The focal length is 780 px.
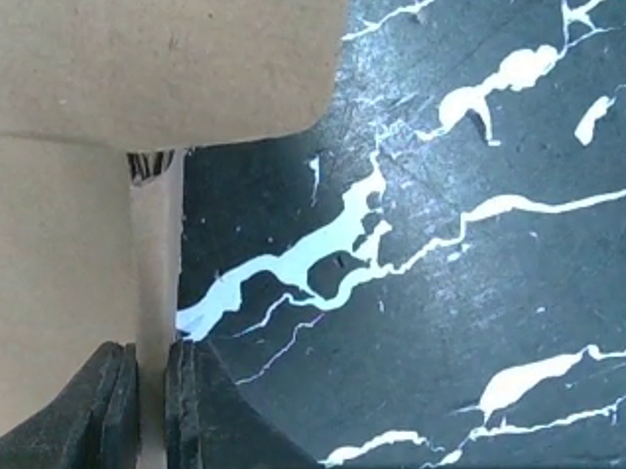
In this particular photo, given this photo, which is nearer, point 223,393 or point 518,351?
point 223,393

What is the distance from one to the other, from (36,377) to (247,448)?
11.0 centimetres

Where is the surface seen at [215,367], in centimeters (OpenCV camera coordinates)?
(-1.6, 2.1, 12.2)

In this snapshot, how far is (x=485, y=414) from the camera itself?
201 mm

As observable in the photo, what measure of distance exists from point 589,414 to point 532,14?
0.098 meters

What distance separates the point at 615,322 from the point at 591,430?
29 mm

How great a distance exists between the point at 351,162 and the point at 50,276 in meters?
0.075

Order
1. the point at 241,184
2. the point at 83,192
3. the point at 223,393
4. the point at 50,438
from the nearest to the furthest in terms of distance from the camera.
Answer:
the point at 50,438 → the point at 223,393 → the point at 83,192 → the point at 241,184

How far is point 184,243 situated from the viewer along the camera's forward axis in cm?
18.8

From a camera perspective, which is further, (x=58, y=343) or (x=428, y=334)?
(x=428, y=334)

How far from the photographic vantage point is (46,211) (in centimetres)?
16.6

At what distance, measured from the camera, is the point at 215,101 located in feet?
0.320

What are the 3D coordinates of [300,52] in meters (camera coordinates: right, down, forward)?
(-0.002, -0.022, 0.094)

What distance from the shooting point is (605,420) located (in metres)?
0.203

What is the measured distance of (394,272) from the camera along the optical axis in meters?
0.192

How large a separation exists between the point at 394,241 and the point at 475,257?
0.019m

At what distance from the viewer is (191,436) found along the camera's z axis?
0.311 ft

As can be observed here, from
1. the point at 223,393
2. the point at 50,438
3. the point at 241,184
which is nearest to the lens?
the point at 50,438

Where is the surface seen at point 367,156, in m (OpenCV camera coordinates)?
(0.012, -0.018, 0.186)

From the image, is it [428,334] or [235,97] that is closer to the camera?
[235,97]

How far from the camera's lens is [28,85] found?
97 mm

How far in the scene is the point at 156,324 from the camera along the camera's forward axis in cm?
12.6

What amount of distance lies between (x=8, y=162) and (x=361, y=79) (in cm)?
8.2
